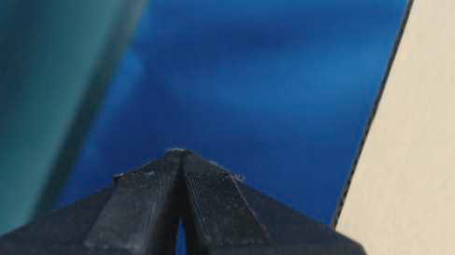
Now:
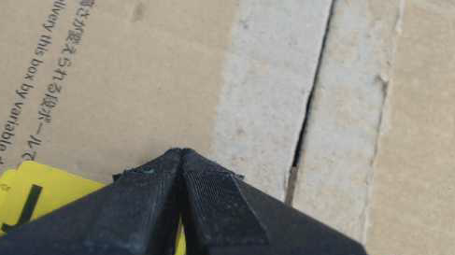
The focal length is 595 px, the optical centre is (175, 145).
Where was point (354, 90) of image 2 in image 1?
out of view
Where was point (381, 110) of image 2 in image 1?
out of view
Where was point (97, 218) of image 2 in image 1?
on the gripper
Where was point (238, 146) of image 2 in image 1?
out of view
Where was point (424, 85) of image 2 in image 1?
out of view
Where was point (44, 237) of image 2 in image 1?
on the gripper
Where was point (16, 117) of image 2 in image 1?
out of view
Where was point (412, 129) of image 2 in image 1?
out of view
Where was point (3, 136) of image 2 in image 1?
out of view
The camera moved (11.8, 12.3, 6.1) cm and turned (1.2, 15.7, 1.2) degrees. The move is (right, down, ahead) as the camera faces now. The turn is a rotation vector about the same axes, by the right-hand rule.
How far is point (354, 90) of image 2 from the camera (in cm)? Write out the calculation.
In image 1: out of view, so can't triangulate
Depth by eye ≈ 21.6 cm
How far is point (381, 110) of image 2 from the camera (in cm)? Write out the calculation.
In image 1: out of view, so can't triangulate
Depth by eye ≈ 21.6 cm
